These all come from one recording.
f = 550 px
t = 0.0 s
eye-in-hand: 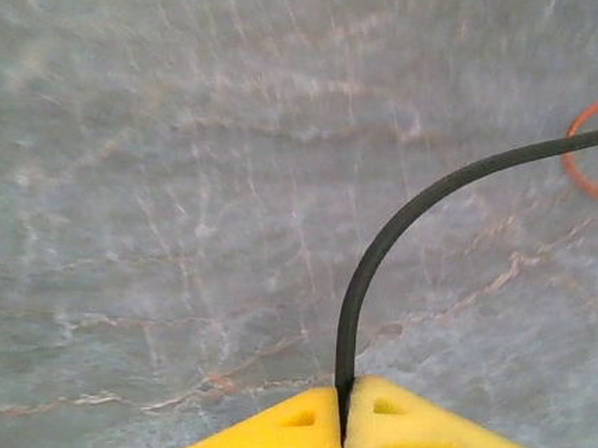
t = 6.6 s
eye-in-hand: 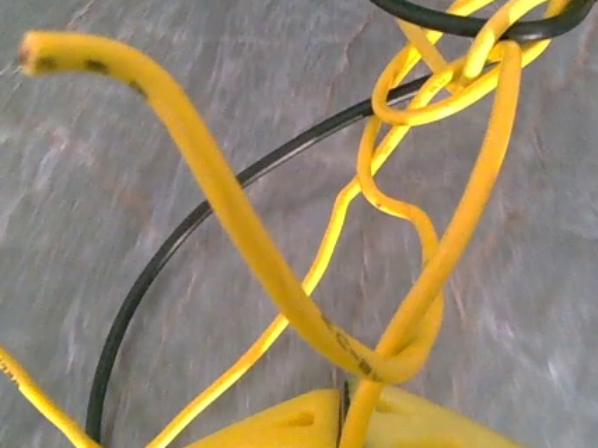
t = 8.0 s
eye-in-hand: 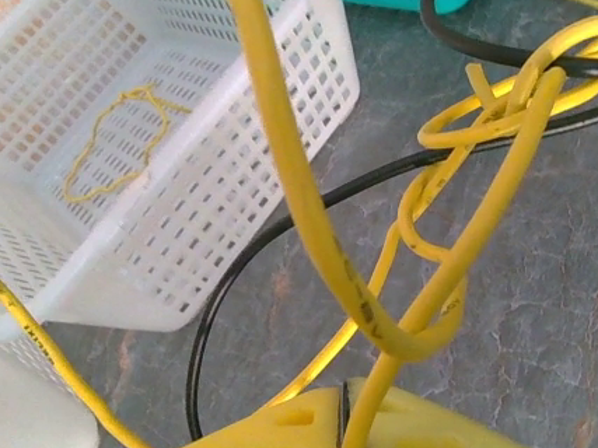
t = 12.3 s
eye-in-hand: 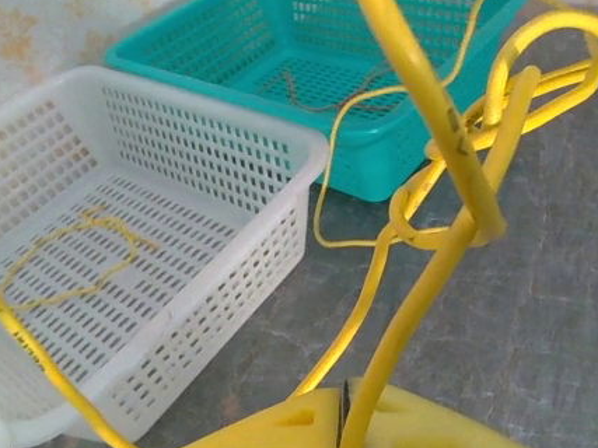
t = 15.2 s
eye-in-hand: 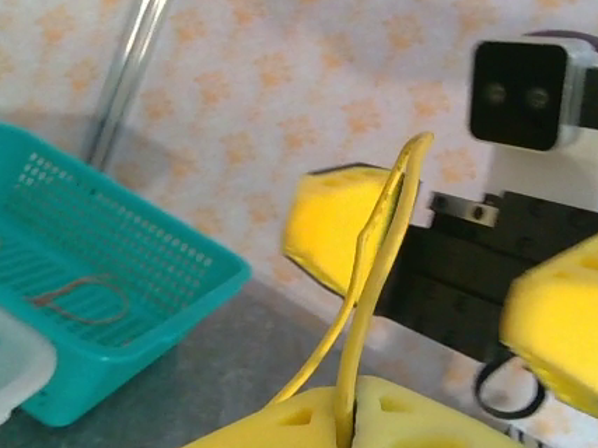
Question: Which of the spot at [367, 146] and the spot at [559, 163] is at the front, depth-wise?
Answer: the spot at [559, 163]

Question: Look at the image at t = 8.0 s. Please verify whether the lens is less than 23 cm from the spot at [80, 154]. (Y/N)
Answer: N

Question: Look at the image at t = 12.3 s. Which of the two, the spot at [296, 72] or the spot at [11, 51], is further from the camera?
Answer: the spot at [296, 72]

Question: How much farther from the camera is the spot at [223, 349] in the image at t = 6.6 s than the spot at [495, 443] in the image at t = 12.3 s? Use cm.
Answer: 6.6 cm

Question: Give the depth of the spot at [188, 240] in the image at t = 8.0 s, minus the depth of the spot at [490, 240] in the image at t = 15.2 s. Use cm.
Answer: 6.6 cm

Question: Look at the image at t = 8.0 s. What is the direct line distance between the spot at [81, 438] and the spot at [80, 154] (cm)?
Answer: approximately 27.4 cm

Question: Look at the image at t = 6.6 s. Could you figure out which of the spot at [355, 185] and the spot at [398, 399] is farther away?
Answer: the spot at [355, 185]

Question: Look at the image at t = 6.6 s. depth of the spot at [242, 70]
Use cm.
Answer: approximately 14.6 cm

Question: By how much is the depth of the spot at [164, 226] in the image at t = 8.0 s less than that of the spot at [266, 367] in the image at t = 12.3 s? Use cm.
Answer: 12.9 cm

